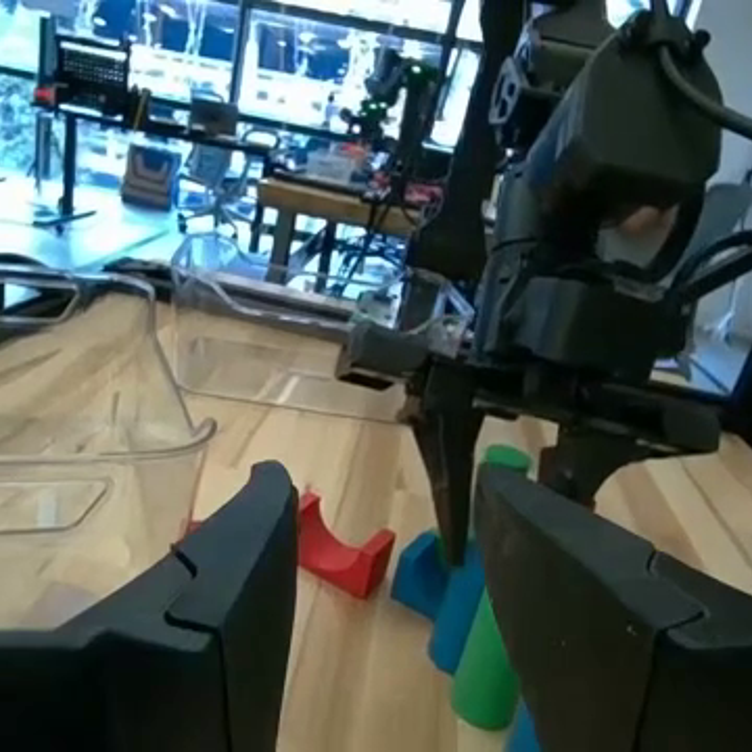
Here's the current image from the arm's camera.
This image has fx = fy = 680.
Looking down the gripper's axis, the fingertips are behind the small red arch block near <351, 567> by 20 cm.
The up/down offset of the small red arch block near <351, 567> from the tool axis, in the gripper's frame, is 15 cm down.
